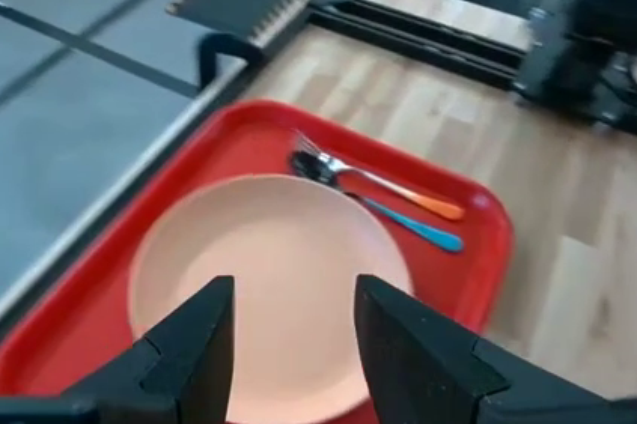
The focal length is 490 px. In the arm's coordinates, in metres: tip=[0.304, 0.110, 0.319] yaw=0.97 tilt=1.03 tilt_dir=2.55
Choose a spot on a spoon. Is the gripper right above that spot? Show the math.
Spoon: at (307, 166)
Where the gripper would land: below the image
Gap right in the image ~ 0.043 m
Gap up in the image ~ 0.333 m
Image right, in the arm's axes = (cos(yaw), sin(yaw)) = (cos(0.97), sin(0.97)) = (0.565, 0.825)
Image up, in the arm's axes = (-sin(yaw), cos(yaw)) = (-0.825, 0.565)
Move = gap right * image right + gap up * image up = 0.043 * (0.565, 0.825) + 0.333 * (-0.825, 0.565) = (-0.250, 0.224) m
Target = tip + move = (0.304, 0.110) + (-0.250, 0.224) = (0.054, 0.334) m
Length of the move = sqrt((-0.250)**2 + 0.224**2) = 0.336 m
Lined up (within 0.02 m)? 0.336 >= 0.02, so no
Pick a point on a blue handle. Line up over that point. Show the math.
Blue handle: at (441, 239)
Where the gripper would land: below the image
Gap right in the image ~ 0.180 m
Gap up in the image ~ 0.247 m
Image right, in the arm's axes = (cos(yaw), sin(yaw)) = (cos(0.97), sin(0.97)) = (0.565, 0.825)
Image up, in the arm's axes = (-sin(yaw), cos(yaw)) = (-0.825, 0.565)
Move = gap right * image right + gap up * image up = 0.180 * (0.565, 0.825) + 0.247 * (-0.825, 0.565) = (-0.102, 0.288) m
Target = tip + move = (0.304, 0.110) + (-0.102, 0.288) = (0.202, 0.398) m
Length of the move = sqrt((-0.102)**2 + 0.288**2) = 0.306 m
Lined up before the move (within 0.02 m)? 0.306 >= 0.02, so no
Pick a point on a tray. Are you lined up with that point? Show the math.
Tray: at (74, 333)
Where the gripper would land: below the image
Gap right in the image ~ -0.182 m
Gap up in the image ~ 0.143 m
Image right, in the arm's axes = (cos(yaw), sin(yaw)) = (cos(0.97), sin(0.97)) = (0.565, 0.825)
Image up, in the arm's axes = (-sin(yaw), cos(yaw)) = (-0.825, 0.565)
Move = gap right * image right + gap up * image up = -0.182 * (0.565, 0.825) + 0.143 * (-0.825, 0.565) = (-0.221, -0.069) m
Target = tip + move = (0.304, 0.110) + (-0.221, -0.069) = (0.083, 0.041) m
Length of the move = sqrt((-0.221)**2 + (-0.069)**2) = 0.232 m
Lined up (within 0.02 m)? 0.232 >= 0.02, so no
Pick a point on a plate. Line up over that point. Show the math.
Plate: at (271, 230)
Where the gripper would land: below the image
Gap right in the image ~ 0.002 m
Gap up in the image ~ 0.255 m
Image right, in the arm's axes = (cos(yaw), sin(yaw)) = (cos(0.97), sin(0.97)) = (0.565, 0.825)
Image up, in the arm's axes = (-sin(yaw), cos(yaw)) = (-0.825, 0.565)
Move = gap right * image right + gap up * image up = 0.002 * (0.565, 0.825) + 0.255 * (-0.825, 0.565) = (-0.209, 0.146) m
Target = tip + move = (0.304, 0.110) + (-0.209, 0.146) = (0.095, 0.256) m
Length of the move = sqrt((-0.209)**2 + 0.146**2) = 0.255 m
Lined up before the move (within 0.02 m)? 0.255 >= 0.02, so no
